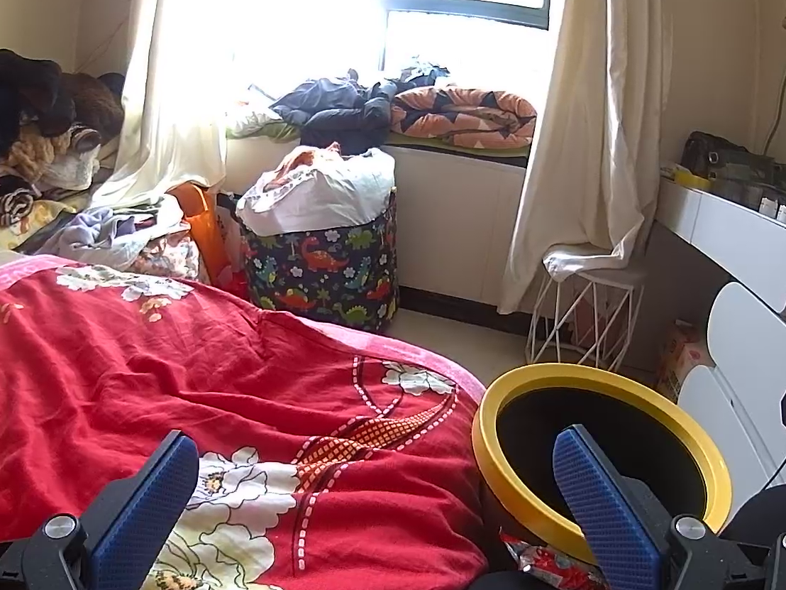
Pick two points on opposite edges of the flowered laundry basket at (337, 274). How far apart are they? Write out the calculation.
True size ≈ 51.2 cm
Opposite edges: (244, 262), (396, 260)
Apparent size = √((396 − 244)² + (262 − 260)²) = 152 px
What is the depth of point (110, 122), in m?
1.500
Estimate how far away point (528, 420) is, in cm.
45.5
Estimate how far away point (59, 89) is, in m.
1.190
